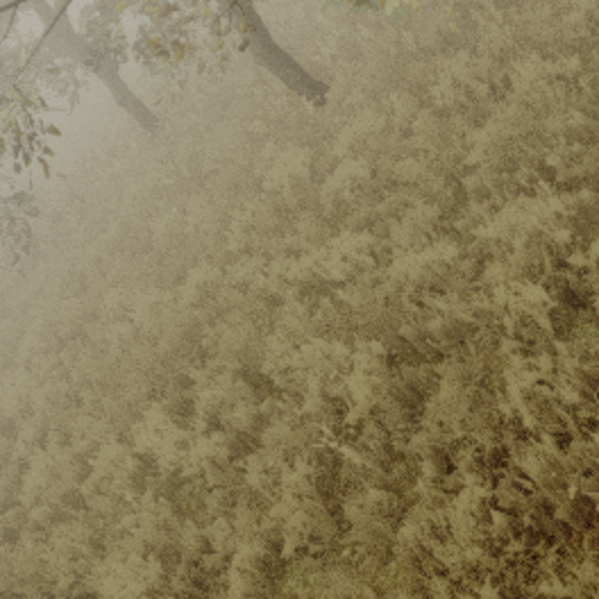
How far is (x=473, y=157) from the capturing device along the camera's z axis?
19.8ft

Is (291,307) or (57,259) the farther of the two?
(57,259)

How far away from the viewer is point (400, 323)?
5623 mm

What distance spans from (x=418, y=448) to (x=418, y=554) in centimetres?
69

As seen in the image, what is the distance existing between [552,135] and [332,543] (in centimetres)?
337

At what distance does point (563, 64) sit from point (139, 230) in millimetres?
7013

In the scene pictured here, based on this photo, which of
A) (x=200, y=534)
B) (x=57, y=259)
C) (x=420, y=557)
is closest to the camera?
(x=420, y=557)

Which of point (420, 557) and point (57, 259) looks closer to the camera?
point (420, 557)

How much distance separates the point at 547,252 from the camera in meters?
4.87

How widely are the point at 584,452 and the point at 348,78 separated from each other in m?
6.49

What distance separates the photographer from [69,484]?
770cm

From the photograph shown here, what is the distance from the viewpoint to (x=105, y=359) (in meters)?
9.13

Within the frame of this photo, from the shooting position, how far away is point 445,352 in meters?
5.50

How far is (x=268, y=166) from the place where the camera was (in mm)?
9152

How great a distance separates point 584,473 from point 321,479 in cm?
188

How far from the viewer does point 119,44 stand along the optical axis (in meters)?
11.9

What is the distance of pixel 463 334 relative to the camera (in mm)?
5453

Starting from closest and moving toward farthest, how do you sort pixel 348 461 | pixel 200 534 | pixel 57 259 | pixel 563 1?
pixel 348 461
pixel 200 534
pixel 563 1
pixel 57 259

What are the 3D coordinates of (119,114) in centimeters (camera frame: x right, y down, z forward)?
(-529, -543, 2016)

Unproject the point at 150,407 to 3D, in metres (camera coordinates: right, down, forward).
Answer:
(-1.52, 1.03, 7.43)

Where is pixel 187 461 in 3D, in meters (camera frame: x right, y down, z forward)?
(-1.00, 1.34, 6.50)

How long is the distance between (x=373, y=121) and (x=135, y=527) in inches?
178

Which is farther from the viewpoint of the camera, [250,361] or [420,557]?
[250,361]
